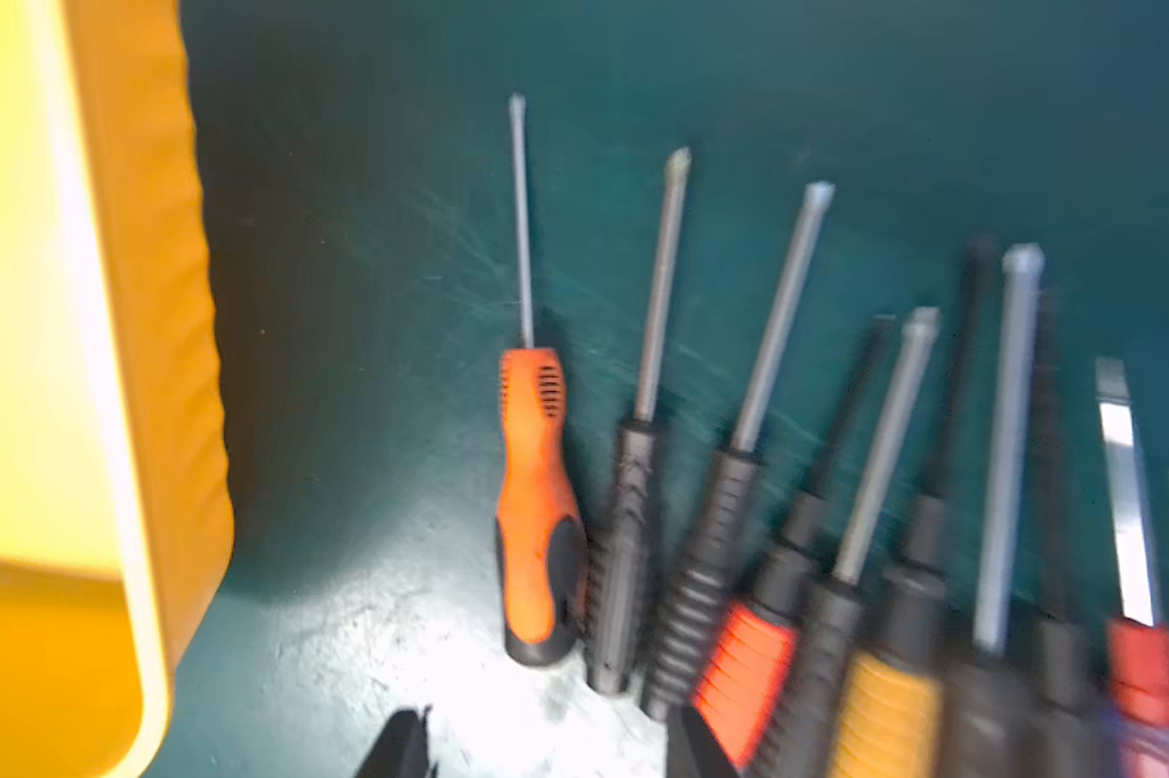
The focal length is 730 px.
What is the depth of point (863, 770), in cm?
18.7
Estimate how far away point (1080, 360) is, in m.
0.188
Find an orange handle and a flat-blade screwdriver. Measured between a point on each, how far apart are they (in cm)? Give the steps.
Orange handle: at (540, 538), depth ≈ 20.6 cm
Flat-blade screwdriver: at (705, 569), depth ≈ 20.0 cm
Offset across the image ≈ 4.6 cm
Depth offset = 20.6 − 20.0 = 0.6 cm
Straight-line distance = √(offset across the image² + depth offset²) = √(4.6² + 0.6²) = 4.6 cm
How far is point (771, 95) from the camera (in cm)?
20.1
